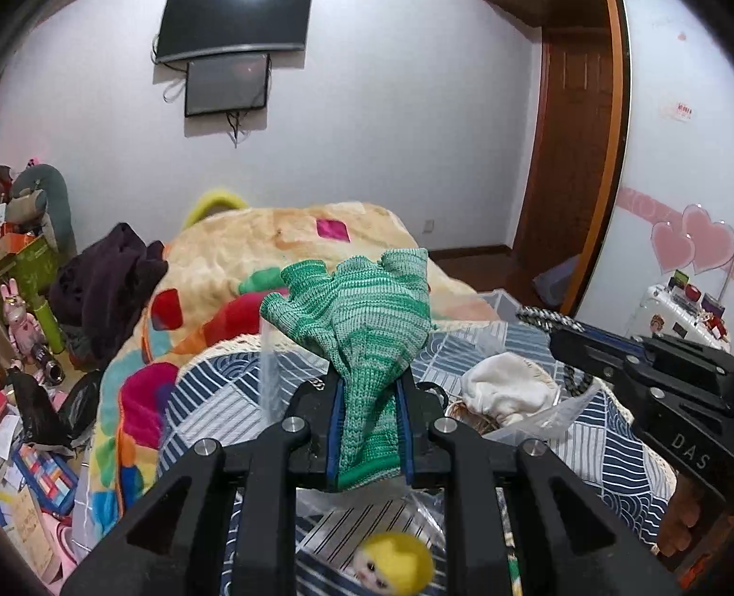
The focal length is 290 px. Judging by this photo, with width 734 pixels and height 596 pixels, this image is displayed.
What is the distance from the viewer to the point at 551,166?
1650mm

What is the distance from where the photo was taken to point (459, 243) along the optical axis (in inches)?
81.68

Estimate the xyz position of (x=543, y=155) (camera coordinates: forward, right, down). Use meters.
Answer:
(1.683, 1.302, -1.057)

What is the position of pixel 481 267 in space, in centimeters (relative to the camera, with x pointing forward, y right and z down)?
(203.2, 84.2, -22.7)

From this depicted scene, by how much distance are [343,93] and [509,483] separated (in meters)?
1.600

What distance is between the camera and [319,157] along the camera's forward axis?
54.03 inches

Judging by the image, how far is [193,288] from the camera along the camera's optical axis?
521 mm

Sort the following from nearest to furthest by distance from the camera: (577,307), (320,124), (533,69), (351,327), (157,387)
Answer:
(351,327), (157,387), (577,307), (320,124), (533,69)

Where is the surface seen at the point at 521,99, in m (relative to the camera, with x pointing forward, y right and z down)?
(1.587, 1.155, -1.489)

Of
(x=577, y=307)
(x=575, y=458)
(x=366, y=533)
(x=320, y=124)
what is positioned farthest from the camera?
(x=320, y=124)

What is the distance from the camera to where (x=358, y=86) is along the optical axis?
122.3 centimetres

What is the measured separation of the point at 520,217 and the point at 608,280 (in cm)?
122.0

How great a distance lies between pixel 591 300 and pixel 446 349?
1.224m

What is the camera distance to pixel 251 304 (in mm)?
419

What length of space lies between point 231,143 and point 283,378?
133.1cm

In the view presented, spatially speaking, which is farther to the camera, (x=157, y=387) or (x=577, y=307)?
(x=577, y=307)

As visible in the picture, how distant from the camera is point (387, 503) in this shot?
0.172m

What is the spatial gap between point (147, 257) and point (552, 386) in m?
0.791

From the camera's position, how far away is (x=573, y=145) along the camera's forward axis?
1417 mm

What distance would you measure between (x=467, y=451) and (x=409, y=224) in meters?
1.840

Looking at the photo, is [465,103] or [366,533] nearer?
[366,533]

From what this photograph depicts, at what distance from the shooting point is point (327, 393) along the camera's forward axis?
9.4 centimetres

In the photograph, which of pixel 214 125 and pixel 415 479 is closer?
pixel 415 479
